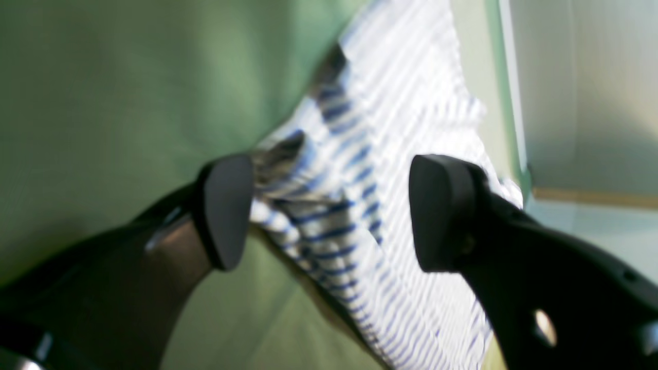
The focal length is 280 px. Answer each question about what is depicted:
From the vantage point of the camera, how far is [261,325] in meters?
0.212

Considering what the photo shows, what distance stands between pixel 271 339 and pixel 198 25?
227mm

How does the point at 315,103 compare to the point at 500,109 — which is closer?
the point at 315,103

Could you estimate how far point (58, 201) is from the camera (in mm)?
130

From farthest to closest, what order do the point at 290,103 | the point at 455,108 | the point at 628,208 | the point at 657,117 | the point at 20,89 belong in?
the point at 628,208 → the point at 657,117 → the point at 455,108 → the point at 290,103 → the point at 20,89

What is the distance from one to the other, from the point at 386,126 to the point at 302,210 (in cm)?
15.8

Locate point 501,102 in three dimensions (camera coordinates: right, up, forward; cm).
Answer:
(34.9, 17.9, 58.1)

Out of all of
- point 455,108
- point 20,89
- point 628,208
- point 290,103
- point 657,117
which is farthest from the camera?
point 628,208

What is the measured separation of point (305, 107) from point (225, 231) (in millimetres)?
161

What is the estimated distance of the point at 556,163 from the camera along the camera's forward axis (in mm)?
710

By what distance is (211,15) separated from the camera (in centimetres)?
17.2

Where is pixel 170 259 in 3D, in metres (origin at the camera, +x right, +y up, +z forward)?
(-0.041, -0.018, 0.070)

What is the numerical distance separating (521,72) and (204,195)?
2.439ft

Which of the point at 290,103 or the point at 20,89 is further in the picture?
the point at 290,103

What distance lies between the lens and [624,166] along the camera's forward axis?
62.7cm

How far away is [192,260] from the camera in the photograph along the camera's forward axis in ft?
0.258

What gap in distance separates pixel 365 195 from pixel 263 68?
0.491 ft

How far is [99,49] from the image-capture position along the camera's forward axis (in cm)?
13.6

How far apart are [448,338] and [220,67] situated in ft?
1.647

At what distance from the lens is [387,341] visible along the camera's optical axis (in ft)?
1.055

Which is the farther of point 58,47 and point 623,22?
point 623,22

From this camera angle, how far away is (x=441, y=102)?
39.2cm

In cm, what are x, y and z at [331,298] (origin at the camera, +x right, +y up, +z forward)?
(-0.3, -10.5, 26.4)
